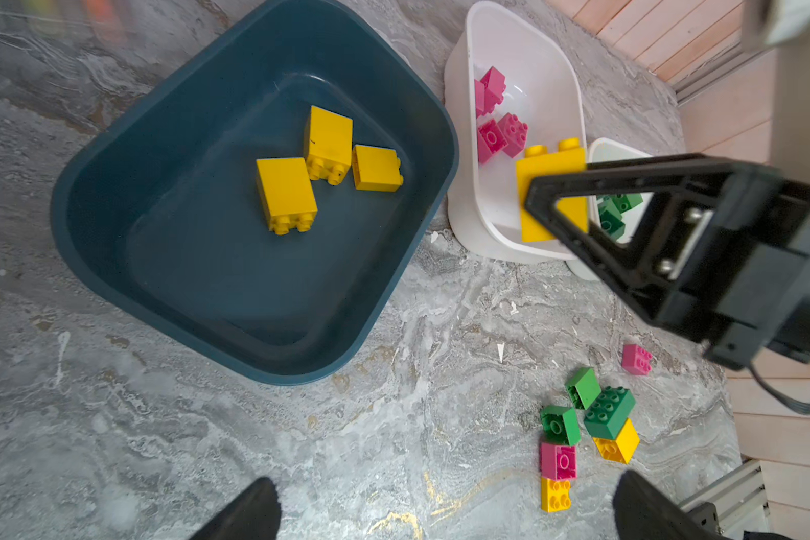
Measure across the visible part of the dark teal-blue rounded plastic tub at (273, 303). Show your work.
Physical size ≈ 24.3 cm
Edges: (166, 333), (357, 15)
Apparent size = √((357 − 166)² + (333 − 15)²) = 371 px
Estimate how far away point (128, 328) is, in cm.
21.4
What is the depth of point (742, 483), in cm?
60.2
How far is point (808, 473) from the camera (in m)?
0.600
